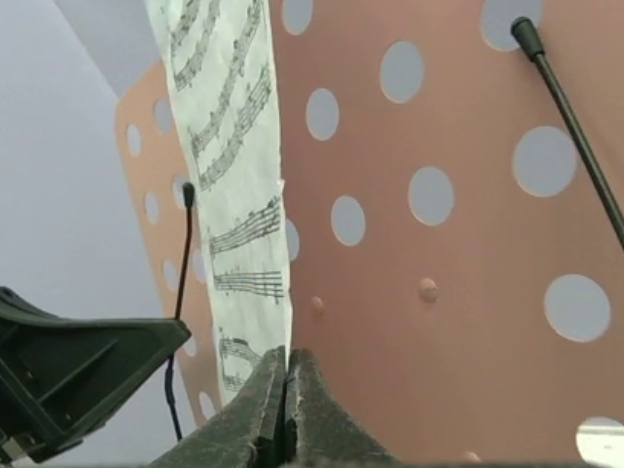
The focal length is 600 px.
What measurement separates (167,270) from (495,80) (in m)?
0.275

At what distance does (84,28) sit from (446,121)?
779 millimetres

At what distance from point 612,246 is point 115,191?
824 mm

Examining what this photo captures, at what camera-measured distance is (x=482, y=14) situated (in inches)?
6.94

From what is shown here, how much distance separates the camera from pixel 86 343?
30.1 cm

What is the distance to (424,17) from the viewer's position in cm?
19.3

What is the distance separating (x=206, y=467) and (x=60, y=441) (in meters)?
0.250

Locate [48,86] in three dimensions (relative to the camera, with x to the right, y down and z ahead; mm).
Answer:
(-369, -206, 853)

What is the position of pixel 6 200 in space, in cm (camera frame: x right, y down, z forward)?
(-39.9, -4.3, 78.7)

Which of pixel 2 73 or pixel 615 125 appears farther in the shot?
pixel 2 73

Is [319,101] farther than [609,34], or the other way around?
[319,101]

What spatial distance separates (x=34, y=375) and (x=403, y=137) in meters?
0.218

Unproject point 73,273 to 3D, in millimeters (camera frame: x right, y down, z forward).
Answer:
(-330, 56, 827)

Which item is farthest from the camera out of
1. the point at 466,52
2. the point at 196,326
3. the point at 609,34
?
the point at 196,326

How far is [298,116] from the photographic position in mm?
254

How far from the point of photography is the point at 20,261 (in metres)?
0.783

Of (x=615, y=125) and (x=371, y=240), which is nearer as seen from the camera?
(x=615, y=125)

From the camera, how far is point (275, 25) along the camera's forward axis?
0.840ft

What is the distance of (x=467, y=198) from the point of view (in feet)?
0.628

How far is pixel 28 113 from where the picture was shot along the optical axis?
827 millimetres

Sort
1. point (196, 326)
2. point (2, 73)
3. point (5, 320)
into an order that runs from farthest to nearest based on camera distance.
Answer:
1. point (2, 73)
2. point (196, 326)
3. point (5, 320)

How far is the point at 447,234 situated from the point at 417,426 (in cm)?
8.0

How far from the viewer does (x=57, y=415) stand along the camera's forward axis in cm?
29.2
